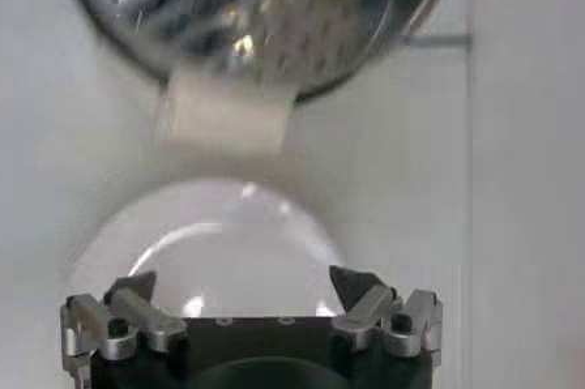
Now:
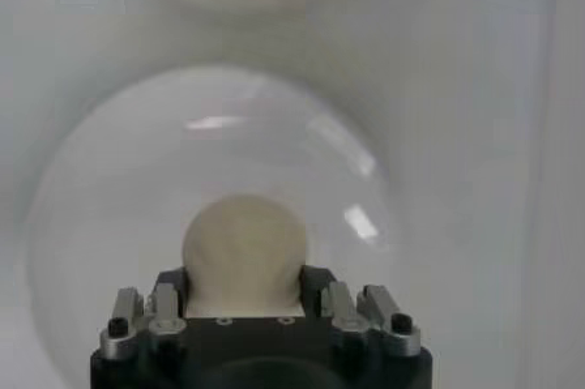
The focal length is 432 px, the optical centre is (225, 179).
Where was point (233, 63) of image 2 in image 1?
[220, 176]
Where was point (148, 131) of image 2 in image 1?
[154, 234]
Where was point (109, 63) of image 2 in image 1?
[123, 180]
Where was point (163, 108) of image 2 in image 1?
[166, 217]
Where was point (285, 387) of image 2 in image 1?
on the gripper
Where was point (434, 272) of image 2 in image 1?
hidden
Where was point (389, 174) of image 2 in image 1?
[348, 259]
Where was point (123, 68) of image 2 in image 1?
[134, 184]
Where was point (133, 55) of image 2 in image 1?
[142, 173]
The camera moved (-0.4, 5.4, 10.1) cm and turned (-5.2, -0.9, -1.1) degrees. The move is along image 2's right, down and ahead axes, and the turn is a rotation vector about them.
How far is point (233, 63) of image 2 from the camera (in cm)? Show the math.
Match in image 1: (220, 176)
Lens distortion: small
Without the rotation = (220, 176) rotated by (5.2, 0.9, 1.1) degrees = (227, 137)
Parallax in y = 137 − 63 = 74 px
Pixels from centre = 137 − 179 = -42 px
Depth = (focal length × move down − pixels from centre × move ahead) / parallax = (432 × 5.4 − (-42) × 10.1) / 74 = (2332.8 − (-424.2)) / 74 = 2757 / 74 = 37.3 cm
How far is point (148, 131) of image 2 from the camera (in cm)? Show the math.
Match in image 1: (154, 234)
Lens distortion: small
Without the rotation = (154, 234) rotated by (5.2, 0.9, 1.1) degrees = (161, 193)
Parallax in y = 193 − 131 = 62 px
Pixels from centre = 193 − 179 = 14 px
Depth = (focal length × move down − pixels from centre × move ahead) / parallax = (432 × 5.4 − 14 × 10.1) / 62 = (2332.8 − 141.4) / 62 = 2191.4 / 62 = 35.3 cm
